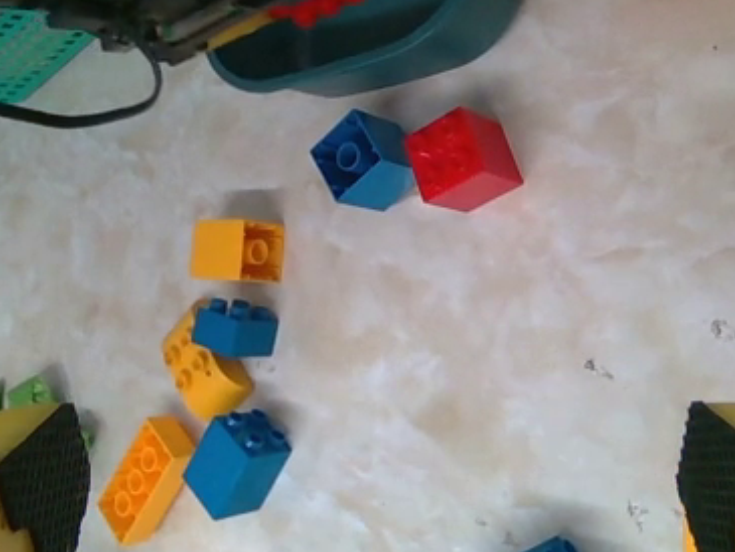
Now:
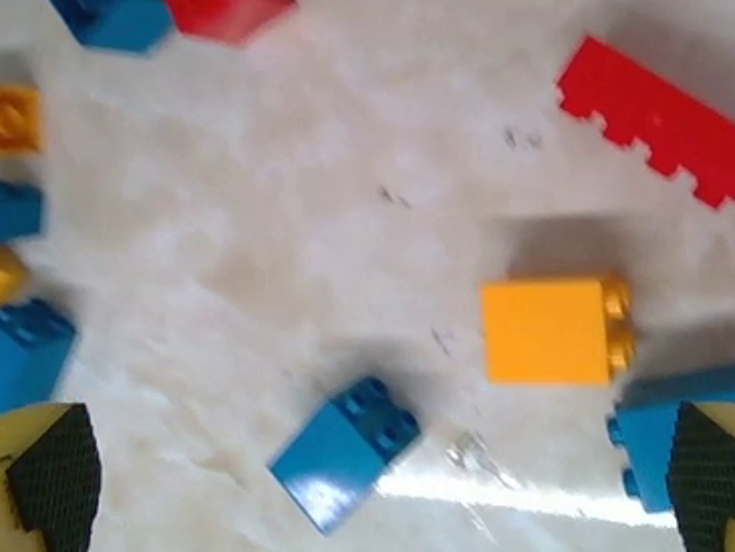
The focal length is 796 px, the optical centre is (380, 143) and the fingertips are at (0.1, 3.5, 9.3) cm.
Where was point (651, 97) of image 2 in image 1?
out of view
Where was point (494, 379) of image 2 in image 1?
out of view
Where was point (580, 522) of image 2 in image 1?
out of view
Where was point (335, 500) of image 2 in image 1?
out of view
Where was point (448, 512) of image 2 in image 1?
out of view
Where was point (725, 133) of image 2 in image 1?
out of view
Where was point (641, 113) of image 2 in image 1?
out of view
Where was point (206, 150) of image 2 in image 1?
[426, 300]
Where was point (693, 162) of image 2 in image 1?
out of view
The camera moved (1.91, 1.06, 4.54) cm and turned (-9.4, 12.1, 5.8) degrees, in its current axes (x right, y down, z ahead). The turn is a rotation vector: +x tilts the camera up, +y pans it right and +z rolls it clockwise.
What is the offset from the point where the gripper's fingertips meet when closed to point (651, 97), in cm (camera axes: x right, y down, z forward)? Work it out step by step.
In image 1: out of view, so can't triangulate
Depth by eye ~ 23.1 cm
Right of the camera = (x - centre x) * depth / focal length = (651 - 380) * 23.1 / 796 = 7.9 cm
Down from the camera = (y - centre y) * depth / focal length = (97 - 143) * 23.1 / 796 = -1.3 cm
From the fingertips = (right, down, depth) - fingertips = (7.9, -1.3, 23.1) - (0.1, 3.5, 9.3) = (7.8, -4.8, 13.8) cm
Would the fingertips close on that exact spot? no
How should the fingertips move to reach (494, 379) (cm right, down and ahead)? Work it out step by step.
In image 1: out of view, so can't triangulate
Depth by eye ~ 24.9 cm
Right of the camera = (x - centre x) * depth / focal length = (494 - 380) * 24.9 / 796 = 3.6 cm
Down from the camera = (y - centre y) * depth / focal length = (379 - 143) * 24.9 / 796 = 7.4 cm
From the fingertips = (right, down, depth) - fingertips = (3.6, 7.4, 24.9) - (0.1, 3.5, 9.3) = (3.5, 3.9, 15.6) cm
Would the fingertips close on that exact spot? no
